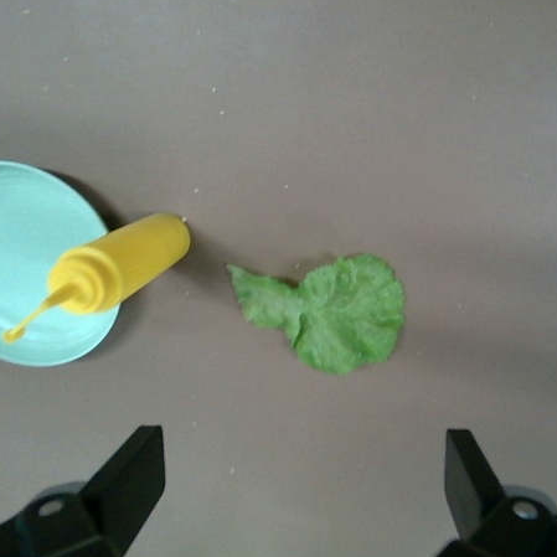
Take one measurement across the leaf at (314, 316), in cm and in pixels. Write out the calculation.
True size: about 14.4 cm
Edges: (251, 322), (402, 309)
Size in pixels = sqrt((402 - 251)^2 + (322 - 309)^2) = 152 px
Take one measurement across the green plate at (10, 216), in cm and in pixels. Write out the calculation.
True size: about 19.5 cm
Edges: (29, 166), (29, 365)
Size in pixels = 365 - 166 = 199 px
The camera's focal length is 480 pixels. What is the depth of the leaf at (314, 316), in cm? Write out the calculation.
Distance from the camera = focal length * true size / size in pixels = 480 * 14.4 / 152 = 45.5 cm
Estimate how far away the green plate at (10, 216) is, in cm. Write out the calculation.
Distance from the camera = focal length * true size / size in pixels = 480 * 19.5 / 199 = 47.0 cm
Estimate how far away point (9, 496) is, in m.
0.552
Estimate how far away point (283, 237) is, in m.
0.441
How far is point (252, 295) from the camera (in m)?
0.454
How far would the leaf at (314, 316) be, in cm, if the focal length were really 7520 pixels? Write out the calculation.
Distance from the camera = focal length * true size / size in pixels = 7520 * 14.4 / 152 = 712.4 cm
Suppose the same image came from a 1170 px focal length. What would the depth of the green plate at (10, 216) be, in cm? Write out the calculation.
Distance from the camera = focal length * true size / size in pixels = 1170 * 19.5 / 199 = 114.6 cm
